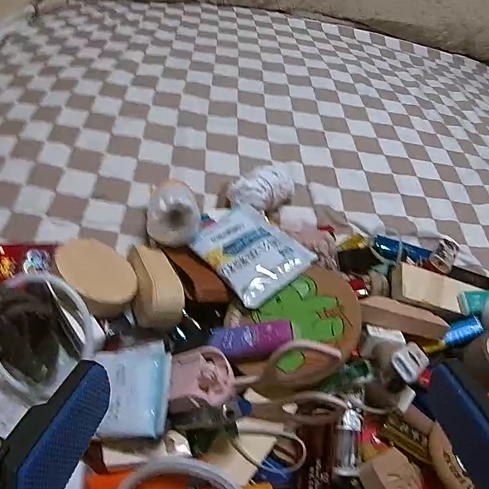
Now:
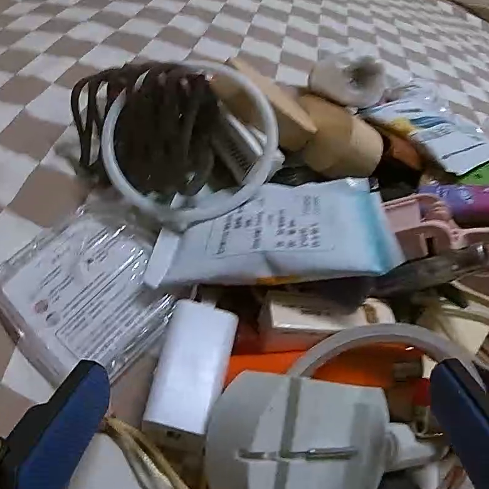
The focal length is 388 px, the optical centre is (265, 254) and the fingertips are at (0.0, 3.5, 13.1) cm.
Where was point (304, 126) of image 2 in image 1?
[116, 302]
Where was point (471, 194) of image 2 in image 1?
[254, 335]
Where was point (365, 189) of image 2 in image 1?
[161, 352]
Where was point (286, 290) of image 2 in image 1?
[108, 441]
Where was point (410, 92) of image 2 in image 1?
[242, 196]
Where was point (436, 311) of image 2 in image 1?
[228, 432]
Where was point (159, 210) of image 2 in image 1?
[31, 390]
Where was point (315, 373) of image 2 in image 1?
out of view
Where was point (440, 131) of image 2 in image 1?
[249, 256]
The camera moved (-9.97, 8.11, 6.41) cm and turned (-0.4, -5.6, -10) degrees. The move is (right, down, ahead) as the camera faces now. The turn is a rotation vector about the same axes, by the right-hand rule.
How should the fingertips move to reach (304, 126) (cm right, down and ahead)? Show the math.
Match in image 1: (116, 302)
Lens distortion: too large to triangulate
Depth ≈ 19.4 cm
Right of the camera ≈ 2.0 cm
Down from the camera ≈ -6.7 cm
Offset = (right, down, depth) - fingertips = (2.0, -6.7, 19.4) - (0.0, 3.5, 13.1) = (2.0, -10.2, 6.3) cm
Would the fingertips close on that exact spot? no
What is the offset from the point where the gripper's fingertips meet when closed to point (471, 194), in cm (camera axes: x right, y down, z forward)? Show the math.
Match in image 1: (254, 335)
Lens distortion: too large to triangulate
Depth ≈ 18.0 cm
Right of the camera ≈ 10.7 cm
Down from the camera ≈ -3.1 cm
Offset = (right, down, depth) - fingertips = (10.7, -3.1, 18.0) - (0.0, 3.5, 13.1) = (10.7, -6.6, 4.9) cm
Would the fingertips close on that exact spot? no
